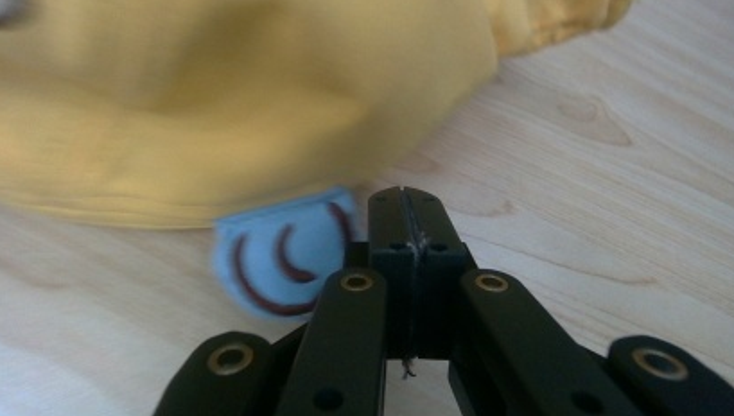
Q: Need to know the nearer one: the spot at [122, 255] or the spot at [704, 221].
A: spot at [122, 255]
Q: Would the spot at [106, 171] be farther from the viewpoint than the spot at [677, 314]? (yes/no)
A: No.
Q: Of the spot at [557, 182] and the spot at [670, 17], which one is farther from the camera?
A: spot at [670, 17]
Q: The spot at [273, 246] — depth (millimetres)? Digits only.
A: 102
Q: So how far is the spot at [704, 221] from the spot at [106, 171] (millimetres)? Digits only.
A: 237
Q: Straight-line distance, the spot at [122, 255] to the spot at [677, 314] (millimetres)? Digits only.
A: 203
